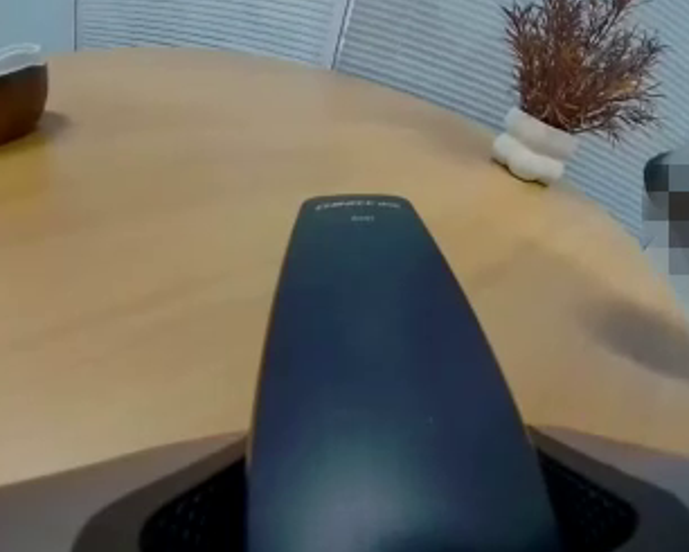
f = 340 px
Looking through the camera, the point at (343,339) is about 9.9 centimeters away.
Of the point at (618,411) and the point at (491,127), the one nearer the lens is the point at (618,411).
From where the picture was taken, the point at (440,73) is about 74.8 centimeters away.
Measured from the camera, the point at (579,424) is 13.6 centimeters away.
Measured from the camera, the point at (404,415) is 7.9 centimeters away.
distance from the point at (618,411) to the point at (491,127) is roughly 81.6 centimeters
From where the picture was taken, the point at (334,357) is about 9.5 centimeters away.
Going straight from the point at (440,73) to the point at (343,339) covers 86.9 centimeters.
